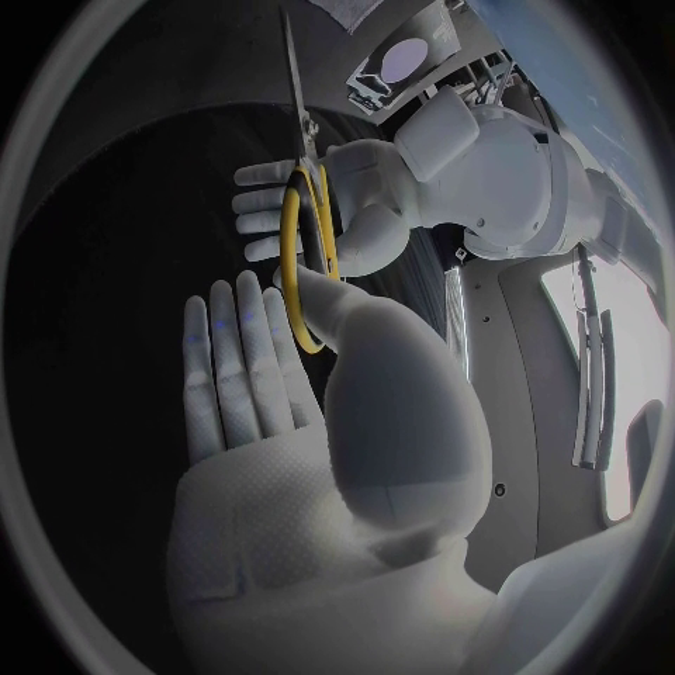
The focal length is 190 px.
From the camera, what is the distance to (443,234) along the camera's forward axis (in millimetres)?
2147

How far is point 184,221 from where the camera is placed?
0.330m

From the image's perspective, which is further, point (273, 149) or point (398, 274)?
point (398, 274)

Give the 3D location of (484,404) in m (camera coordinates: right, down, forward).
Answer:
(1.248, 0.443, 1.212)

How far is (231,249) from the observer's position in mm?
409

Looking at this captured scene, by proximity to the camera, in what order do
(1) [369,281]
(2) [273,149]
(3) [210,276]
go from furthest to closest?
(1) [369,281] → (2) [273,149] → (3) [210,276]

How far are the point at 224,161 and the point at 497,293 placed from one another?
244.1 cm

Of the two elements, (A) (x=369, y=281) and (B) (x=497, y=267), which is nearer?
(A) (x=369, y=281)

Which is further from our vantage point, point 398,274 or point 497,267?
point 497,267

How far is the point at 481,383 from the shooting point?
132.0 centimetres

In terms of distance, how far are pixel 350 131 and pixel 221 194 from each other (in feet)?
3.701

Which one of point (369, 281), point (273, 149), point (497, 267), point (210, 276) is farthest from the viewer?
point (497, 267)

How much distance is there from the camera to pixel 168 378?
279 mm

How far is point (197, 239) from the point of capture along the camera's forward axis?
1.149 ft

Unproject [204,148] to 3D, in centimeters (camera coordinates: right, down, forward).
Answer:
(-36.9, -43.8, 36.9)

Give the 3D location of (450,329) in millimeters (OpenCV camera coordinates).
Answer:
(1322, -62, 1860)

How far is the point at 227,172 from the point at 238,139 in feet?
0.480

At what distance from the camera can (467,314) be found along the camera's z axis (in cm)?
179.5

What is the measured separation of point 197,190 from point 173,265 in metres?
0.182

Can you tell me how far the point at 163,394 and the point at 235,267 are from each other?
0.279m

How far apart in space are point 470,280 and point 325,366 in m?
2.363

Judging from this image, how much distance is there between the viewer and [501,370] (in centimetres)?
121.9

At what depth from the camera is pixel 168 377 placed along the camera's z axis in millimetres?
279
